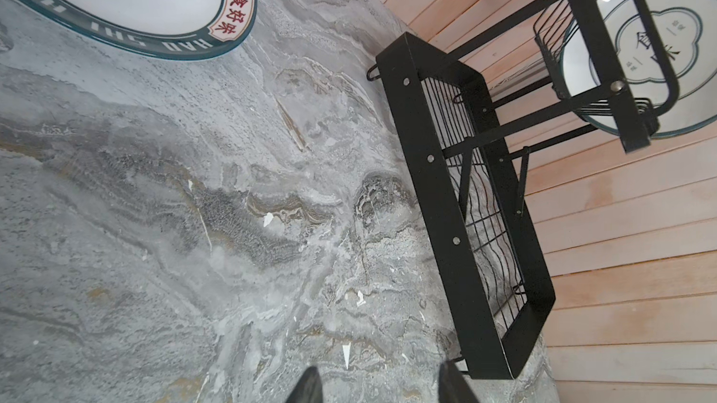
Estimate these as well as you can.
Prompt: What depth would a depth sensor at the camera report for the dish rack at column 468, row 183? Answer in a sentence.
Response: The estimated depth of the dish rack from the camera is 364 millimetres.

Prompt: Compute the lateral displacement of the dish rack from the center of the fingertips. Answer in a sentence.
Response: To be in line with the dish rack, the fingertips should slide 102 millimetres to the right.

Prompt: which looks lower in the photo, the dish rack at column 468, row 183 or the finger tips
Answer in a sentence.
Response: In the photo, the finger tips appear lower than the dish rack at column 468, row 183.

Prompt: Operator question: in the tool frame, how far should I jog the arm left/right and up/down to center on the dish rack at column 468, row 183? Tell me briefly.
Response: Shift 102 millimetres to the right and 63 millimetres down.

